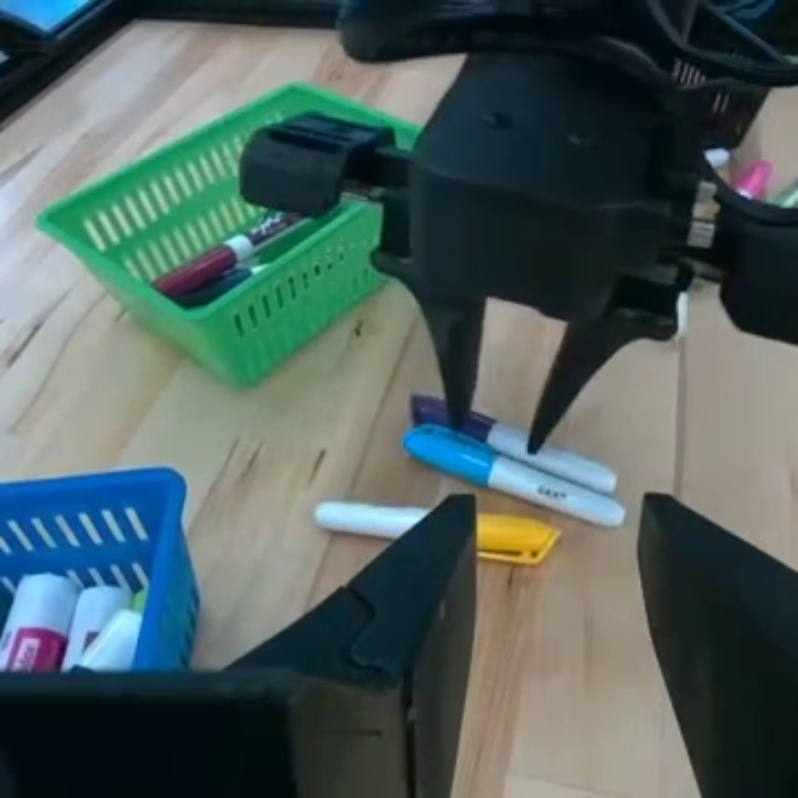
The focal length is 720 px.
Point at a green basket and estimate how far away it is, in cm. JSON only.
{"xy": [165, 209], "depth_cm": 34.2}
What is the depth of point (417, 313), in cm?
34.0
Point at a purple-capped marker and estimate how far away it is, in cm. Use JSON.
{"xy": [504, 440], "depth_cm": 27.5}
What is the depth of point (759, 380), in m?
0.307
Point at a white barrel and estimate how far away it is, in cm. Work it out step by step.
Pixel: (45, 597)
Endpoints: (6, 618), (65, 632)
Size in the image = √((65 - 6)² + (632 - 618)²) = 61 px
Physical size ≈ 1.8 cm
Distance from the camera = focal length · physical size / size in the image = 720 · 1.8 / 61 = 21.2 cm
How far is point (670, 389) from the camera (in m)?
0.305
